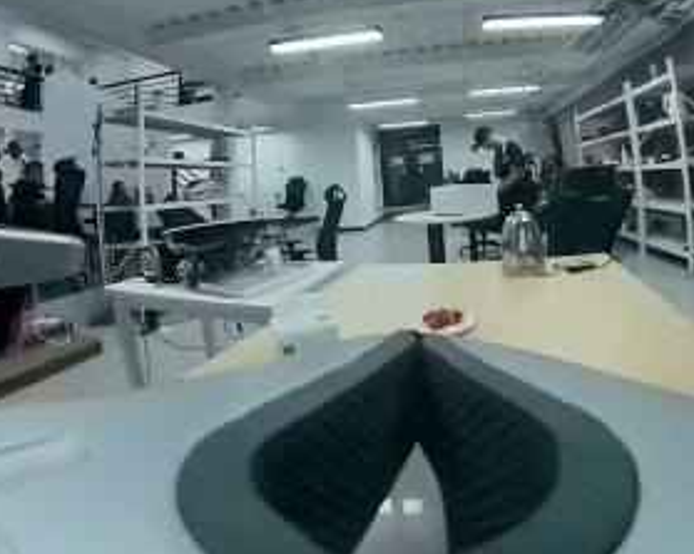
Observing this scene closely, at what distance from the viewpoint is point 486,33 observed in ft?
11.824

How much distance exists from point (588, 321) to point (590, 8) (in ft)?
13.244

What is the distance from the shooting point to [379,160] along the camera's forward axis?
5407 millimetres

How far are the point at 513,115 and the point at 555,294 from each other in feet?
15.120

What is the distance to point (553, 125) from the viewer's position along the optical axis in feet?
14.421

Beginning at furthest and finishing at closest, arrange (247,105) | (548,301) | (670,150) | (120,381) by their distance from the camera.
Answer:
1. (247,105)
2. (670,150)
3. (120,381)
4. (548,301)

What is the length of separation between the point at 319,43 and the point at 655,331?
3.549 meters

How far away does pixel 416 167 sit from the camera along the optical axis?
5279mm

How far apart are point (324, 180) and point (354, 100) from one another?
1.214 metres

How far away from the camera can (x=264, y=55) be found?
432.0 centimetres

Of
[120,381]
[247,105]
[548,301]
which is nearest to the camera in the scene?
[548,301]

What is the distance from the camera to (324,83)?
183.42 inches

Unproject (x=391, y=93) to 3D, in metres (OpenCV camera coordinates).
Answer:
(0.553, -2.456, 4.632)

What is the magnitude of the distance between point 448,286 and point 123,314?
1.261m

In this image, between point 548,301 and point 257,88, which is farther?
point 257,88

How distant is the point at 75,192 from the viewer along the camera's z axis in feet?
10.643

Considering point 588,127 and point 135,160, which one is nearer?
point 135,160

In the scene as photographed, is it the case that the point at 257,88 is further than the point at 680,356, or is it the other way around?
the point at 257,88

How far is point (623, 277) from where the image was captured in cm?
96.4

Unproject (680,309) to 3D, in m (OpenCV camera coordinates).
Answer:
(2.322, 0.410, 2.147)

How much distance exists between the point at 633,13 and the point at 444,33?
2.180 meters

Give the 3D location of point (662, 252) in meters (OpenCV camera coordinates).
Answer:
(3.474, -0.040, 3.371)

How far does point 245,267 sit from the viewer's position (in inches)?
62.20
